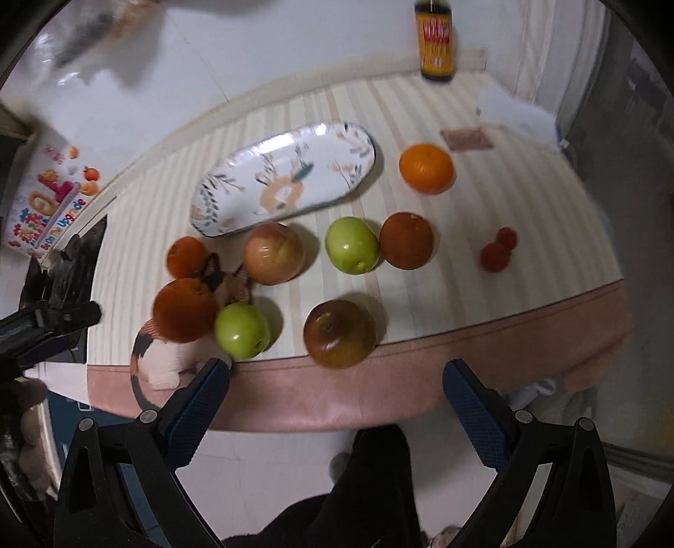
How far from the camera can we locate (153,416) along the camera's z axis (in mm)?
63

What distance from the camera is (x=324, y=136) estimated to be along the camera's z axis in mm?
336

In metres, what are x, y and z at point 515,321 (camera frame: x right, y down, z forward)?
(0.187, 0.036, 0.222)

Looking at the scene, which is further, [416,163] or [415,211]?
[415,211]

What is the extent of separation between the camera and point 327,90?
0.40 metres

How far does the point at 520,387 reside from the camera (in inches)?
7.98

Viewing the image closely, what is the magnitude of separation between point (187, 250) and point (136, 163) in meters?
0.43

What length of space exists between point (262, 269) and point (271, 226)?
45mm

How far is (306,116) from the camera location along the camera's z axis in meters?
0.39

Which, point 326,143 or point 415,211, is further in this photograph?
point 326,143

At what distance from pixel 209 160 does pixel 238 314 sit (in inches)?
13.78

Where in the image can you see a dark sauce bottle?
(436,40)

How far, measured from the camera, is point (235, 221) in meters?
0.33

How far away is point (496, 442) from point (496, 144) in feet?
1.28

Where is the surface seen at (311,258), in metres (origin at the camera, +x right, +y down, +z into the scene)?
(-0.028, -0.033, 0.297)

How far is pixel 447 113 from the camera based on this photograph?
12.69 inches

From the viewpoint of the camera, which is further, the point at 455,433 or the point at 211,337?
the point at 455,433

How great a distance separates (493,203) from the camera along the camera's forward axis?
264 millimetres

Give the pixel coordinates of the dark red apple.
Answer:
[339,332]
